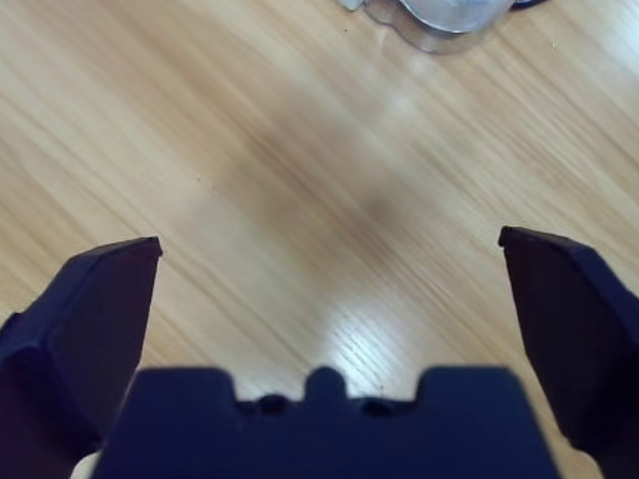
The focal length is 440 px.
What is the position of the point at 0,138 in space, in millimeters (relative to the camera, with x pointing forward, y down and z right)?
(259, -58, -185)

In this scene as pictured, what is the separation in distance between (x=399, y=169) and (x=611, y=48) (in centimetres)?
15.0

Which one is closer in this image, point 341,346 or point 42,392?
point 42,392

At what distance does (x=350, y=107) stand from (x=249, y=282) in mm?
119

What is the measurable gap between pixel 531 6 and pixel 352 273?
0.193 meters

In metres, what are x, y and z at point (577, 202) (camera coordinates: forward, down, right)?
(0.263, -0.022, 0.154)

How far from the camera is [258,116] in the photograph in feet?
0.864

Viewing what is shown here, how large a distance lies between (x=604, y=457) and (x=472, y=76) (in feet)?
0.769

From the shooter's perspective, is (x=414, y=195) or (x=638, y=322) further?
(x=414, y=195)

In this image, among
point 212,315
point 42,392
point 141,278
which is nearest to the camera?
point 42,392

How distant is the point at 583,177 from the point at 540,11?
0.104 meters

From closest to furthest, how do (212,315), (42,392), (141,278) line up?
(42,392) < (141,278) < (212,315)

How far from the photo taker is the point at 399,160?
0.263 metres

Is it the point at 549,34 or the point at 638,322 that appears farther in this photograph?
the point at 549,34

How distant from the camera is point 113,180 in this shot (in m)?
0.259

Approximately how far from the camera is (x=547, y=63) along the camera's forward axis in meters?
0.269

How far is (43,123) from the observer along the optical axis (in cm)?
26.0

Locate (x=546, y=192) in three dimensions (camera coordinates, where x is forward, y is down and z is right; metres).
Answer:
(0.263, -0.028, 0.135)

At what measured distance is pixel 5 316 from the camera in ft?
0.824

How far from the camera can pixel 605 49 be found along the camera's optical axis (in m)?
0.270

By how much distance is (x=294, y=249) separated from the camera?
0.258 m

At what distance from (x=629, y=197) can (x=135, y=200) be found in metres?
0.293

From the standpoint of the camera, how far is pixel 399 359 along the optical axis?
25.4 cm
